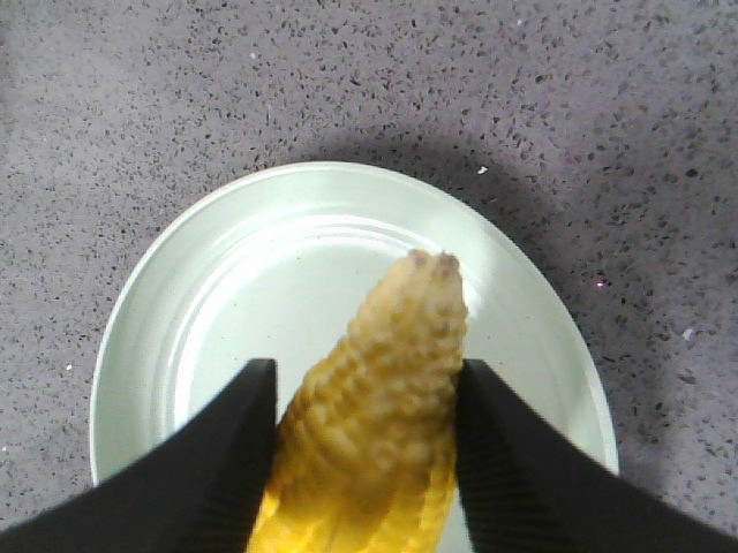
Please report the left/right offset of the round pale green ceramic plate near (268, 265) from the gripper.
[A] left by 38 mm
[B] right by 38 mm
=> A
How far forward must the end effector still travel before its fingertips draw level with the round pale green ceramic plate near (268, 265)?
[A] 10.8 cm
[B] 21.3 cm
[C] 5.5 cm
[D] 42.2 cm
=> A
